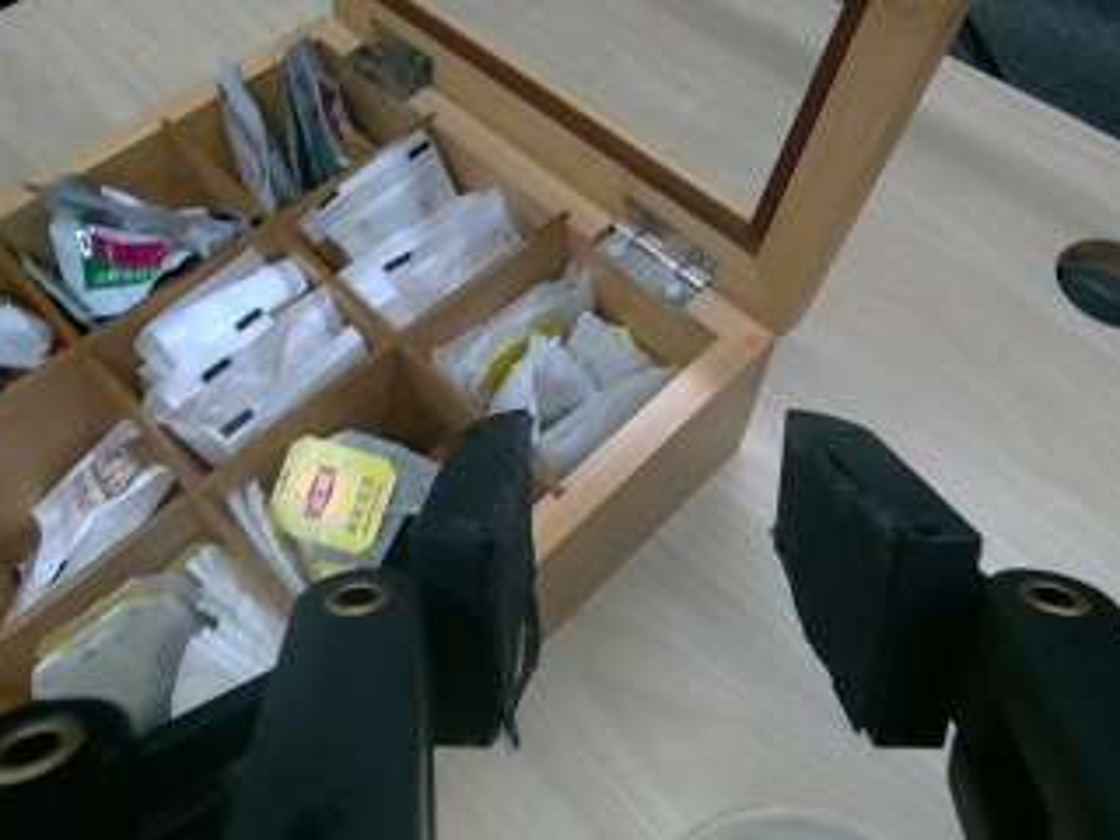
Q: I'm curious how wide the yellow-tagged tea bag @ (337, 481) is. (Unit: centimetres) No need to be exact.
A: 3
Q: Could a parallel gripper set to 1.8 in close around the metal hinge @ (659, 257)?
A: Yes.
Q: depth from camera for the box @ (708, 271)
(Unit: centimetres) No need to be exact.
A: 23
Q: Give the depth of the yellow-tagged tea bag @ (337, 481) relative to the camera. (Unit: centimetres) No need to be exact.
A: 22
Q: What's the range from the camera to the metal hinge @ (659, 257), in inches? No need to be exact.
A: 9
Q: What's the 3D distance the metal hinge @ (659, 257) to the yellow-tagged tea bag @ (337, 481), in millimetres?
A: 119
